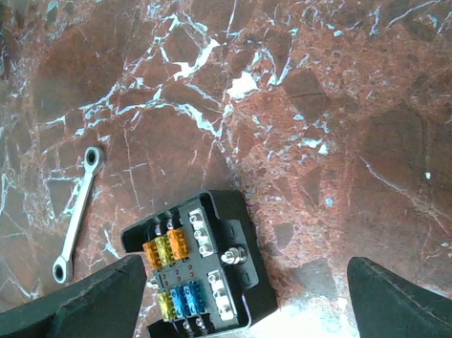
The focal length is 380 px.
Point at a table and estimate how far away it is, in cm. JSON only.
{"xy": [370, 129], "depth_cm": 19.9}
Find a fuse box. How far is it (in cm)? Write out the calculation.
Position in the image: (200, 267)
Edge pixels: (179, 203), (218, 333)
Span in the image = sqrt((218 - 179)^2 + (333 - 203)^2) = 136 px
Physical span: about 8.5 cm
Depth = focal length * physical span / span in the image = 380 * 8.5 / 136 = 23.8 cm
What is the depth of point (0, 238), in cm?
42.3
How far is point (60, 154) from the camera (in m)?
0.350
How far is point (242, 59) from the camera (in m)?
0.238
